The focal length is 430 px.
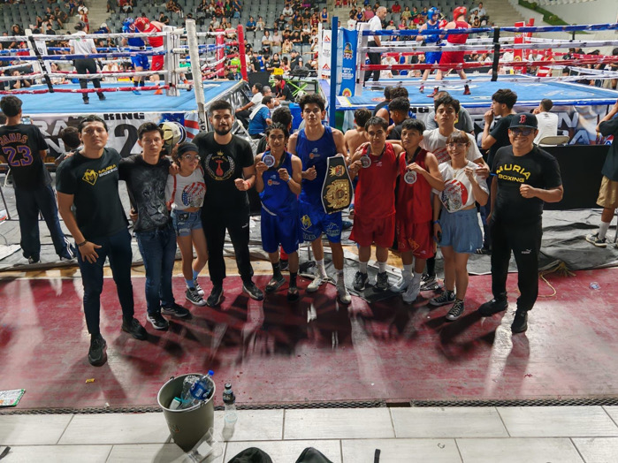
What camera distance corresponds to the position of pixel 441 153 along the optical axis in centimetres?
403

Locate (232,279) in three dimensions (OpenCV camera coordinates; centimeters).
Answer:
(-81, 52, 457)

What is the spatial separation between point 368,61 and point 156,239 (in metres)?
9.31

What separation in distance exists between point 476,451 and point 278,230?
2310mm

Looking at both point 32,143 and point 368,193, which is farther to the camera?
point 32,143

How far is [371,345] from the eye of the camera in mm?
3476

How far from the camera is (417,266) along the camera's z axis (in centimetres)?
395

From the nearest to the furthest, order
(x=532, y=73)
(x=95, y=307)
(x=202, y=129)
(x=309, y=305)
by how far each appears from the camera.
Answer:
(x=95, y=307) < (x=309, y=305) < (x=202, y=129) < (x=532, y=73)

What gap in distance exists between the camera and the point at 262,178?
12.3 feet

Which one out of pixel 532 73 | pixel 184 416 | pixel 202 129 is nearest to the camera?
pixel 184 416

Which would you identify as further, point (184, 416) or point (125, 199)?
point (125, 199)

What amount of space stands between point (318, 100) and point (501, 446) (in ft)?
9.56

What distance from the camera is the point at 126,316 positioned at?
11.8 feet

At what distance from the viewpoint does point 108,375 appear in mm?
3207

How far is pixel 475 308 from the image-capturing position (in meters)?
3.91

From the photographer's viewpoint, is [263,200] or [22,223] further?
[22,223]

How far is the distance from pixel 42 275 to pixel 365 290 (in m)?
3.53

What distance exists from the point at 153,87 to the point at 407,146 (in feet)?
17.5

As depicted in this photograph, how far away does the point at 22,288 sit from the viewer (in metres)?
4.46

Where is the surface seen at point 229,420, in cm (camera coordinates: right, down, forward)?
(-51, 122, 276)

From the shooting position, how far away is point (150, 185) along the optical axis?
336cm

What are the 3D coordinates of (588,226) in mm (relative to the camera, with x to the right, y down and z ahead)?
(3549, -62, 5418)

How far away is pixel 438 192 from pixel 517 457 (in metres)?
2.00
